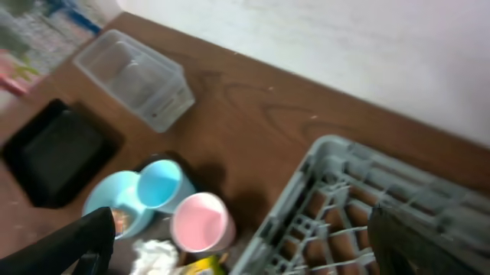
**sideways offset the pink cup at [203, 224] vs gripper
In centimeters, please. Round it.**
Probably 6 cm left.

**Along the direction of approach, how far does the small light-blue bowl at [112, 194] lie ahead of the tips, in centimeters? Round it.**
Looks like 30 cm.

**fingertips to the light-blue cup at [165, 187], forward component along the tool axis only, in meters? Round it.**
That'd be 0.26 m.

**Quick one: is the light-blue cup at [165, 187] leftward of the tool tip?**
Yes.

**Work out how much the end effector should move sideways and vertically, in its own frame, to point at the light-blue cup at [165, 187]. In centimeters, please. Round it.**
Move 13 cm left and 17 cm down.

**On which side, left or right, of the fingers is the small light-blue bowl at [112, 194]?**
Left, as far as I can tell.

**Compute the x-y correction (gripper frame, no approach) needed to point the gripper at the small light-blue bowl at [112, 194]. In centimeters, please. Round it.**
You'd move 25 cm left and 22 cm down.

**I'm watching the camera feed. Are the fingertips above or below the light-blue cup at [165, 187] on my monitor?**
In the shot, the fingertips are below the light-blue cup at [165, 187].

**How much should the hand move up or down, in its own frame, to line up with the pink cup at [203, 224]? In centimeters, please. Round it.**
It's 20 cm down in the gripper's frame.

